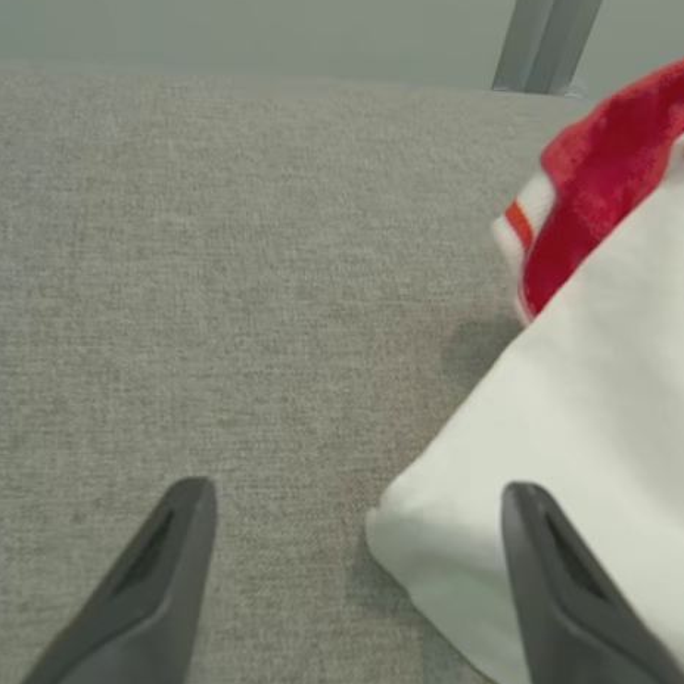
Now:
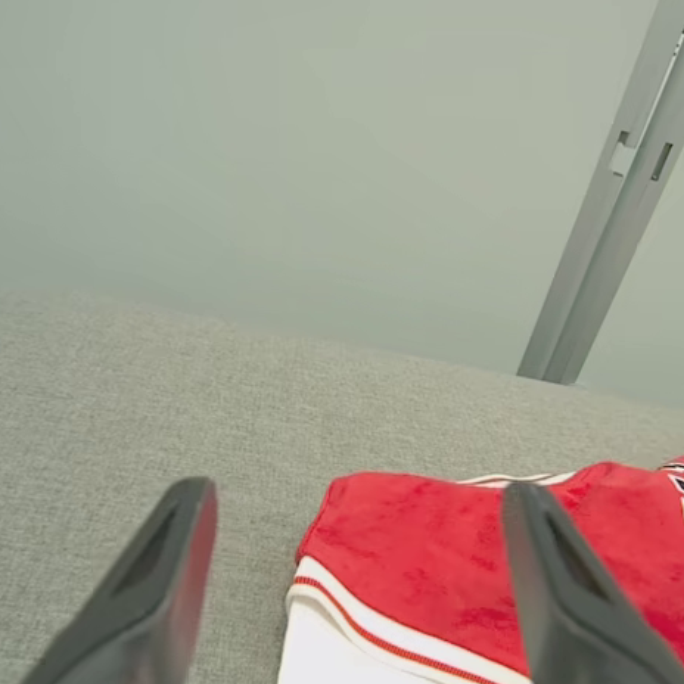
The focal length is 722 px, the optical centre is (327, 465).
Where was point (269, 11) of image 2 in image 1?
out of view
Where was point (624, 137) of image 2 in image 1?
out of view
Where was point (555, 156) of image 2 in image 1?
out of view
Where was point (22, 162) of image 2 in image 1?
out of view
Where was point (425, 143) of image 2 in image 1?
out of view
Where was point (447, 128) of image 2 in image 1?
out of view
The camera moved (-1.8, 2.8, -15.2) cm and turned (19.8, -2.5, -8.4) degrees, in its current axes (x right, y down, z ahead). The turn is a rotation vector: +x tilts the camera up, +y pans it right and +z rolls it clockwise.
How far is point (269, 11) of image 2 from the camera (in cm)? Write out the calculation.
In image 1: out of view, so can't triangulate
Estimated depth ≈ 61.2 cm
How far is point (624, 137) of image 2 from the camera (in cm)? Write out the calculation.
In image 1: out of view, so can't triangulate
Estimated depth ≈ 67.4 cm
